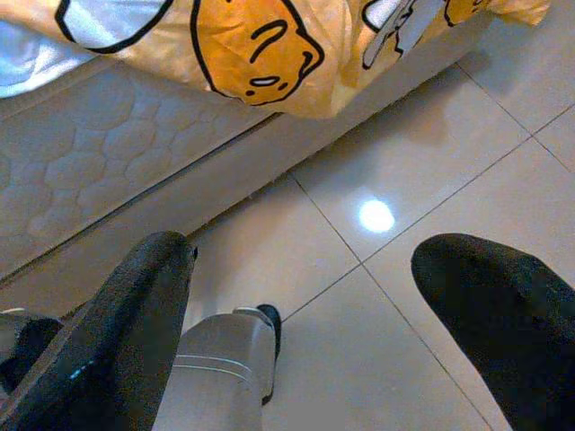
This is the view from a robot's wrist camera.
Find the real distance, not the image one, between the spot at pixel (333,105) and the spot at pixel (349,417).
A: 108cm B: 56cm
B
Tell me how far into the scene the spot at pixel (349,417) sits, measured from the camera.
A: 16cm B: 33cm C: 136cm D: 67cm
D
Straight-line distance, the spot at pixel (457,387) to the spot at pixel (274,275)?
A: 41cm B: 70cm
A
